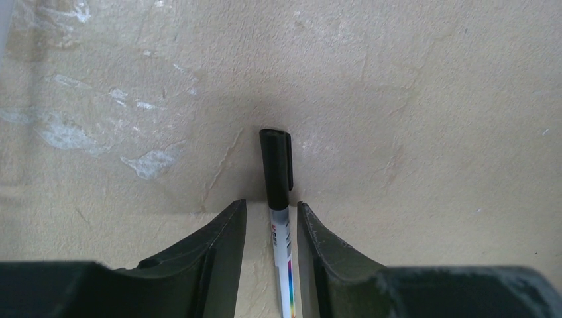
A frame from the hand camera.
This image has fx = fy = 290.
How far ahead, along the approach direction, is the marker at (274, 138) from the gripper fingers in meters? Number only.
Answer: 0.013
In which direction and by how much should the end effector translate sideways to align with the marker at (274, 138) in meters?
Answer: right: 0.003
